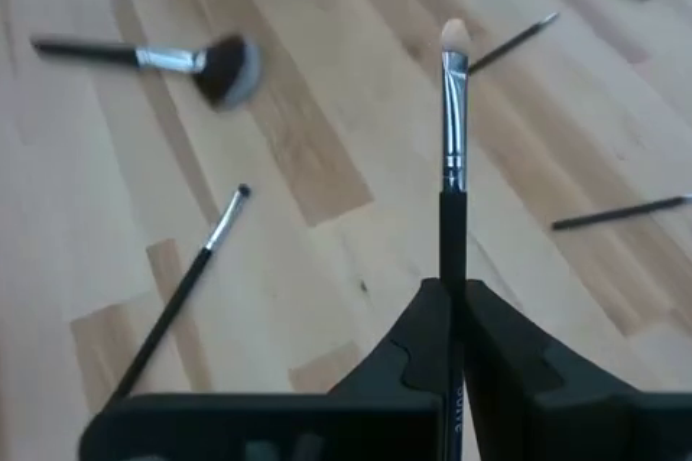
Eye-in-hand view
The silver ferrule at pixel [184, 61], left of the hand or right of it? Answer: left
Distance from the end of the fingers to the thin brush at pixel [187, 283], please. Answer: 7.8 inches
How far does the hand have to reach forward to get level with the silver ferrule at pixel [184, 61]? Answer: 10.2 inches
